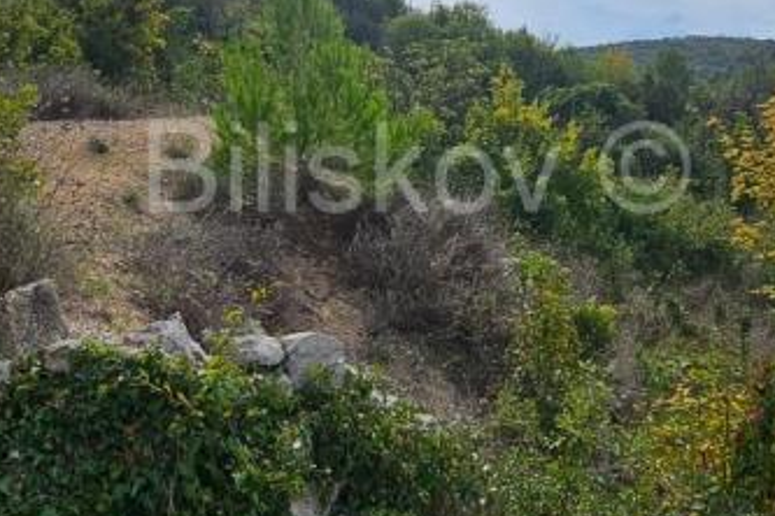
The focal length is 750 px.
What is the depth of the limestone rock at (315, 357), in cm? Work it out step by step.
Endpoints: (282, 360), (347, 359)
Actual size ~ 28.4 cm
Size in pixels = sqrt((347 - 282)**2 + (360 - 359)**2) = 65 px
Depth = focal length * actual size / size in pixels = 750 * 28.4 / 65 = 327.7 cm
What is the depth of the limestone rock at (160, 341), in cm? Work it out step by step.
Endpoints: (127, 335), (205, 354)
Actual size ~ 34.2 cm
Size in pixels = sqrt((205 - 127)**2 + (354 - 335)**2) = 80 px
Depth = focal length * actual size / size in pixels = 750 * 34.2 / 80 = 320.6 cm
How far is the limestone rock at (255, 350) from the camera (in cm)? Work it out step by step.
Endpoints: (225, 350), (285, 350)
Actual size ~ 25.7 cm
Size in pixels = 285 - 225 = 60 px
Depth = focal length * actual size / size in pixels = 750 * 25.7 / 60 = 321.2 cm
